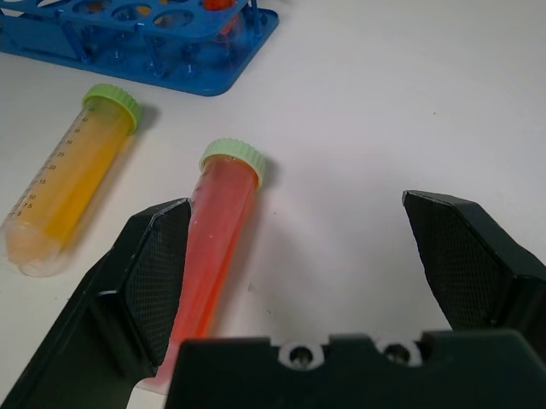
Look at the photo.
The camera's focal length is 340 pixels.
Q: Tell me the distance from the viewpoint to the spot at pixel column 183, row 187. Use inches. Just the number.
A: 8
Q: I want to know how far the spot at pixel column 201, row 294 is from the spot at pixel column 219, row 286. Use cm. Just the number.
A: 1
